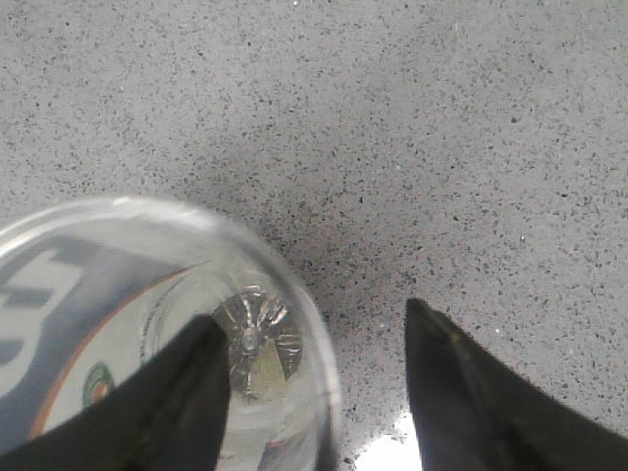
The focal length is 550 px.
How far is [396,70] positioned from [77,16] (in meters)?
0.19

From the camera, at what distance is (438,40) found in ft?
1.05

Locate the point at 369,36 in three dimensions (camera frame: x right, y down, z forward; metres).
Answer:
(0.032, -0.115, 0.321)

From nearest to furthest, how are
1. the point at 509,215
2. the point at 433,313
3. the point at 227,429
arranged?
1. the point at 433,313
2. the point at 227,429
3. the point at 509,215

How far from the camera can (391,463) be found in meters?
0.28

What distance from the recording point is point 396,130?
311 mm

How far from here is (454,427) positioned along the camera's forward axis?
0.289 feet

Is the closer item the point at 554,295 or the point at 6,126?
the point at 554,295

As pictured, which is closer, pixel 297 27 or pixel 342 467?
pixel 342 467

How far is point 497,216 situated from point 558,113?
0.07m

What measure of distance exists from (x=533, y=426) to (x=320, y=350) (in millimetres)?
219

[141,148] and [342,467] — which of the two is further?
[141,148]

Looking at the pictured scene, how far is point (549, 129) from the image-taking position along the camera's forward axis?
0.31 meters

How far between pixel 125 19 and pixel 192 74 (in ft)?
0.17

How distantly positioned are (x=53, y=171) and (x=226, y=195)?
0.10m

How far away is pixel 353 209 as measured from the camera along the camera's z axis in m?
0.30

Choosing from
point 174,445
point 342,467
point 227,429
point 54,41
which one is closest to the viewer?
point 174,445

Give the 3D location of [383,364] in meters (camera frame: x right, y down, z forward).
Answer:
(0.036, 0.067, 0.289)

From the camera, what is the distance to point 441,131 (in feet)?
1.02

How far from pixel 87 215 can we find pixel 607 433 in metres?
0.26

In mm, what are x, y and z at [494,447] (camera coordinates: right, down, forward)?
(23, 26, 71)

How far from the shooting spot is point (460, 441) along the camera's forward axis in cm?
8.6

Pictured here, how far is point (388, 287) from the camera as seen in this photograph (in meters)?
0.29
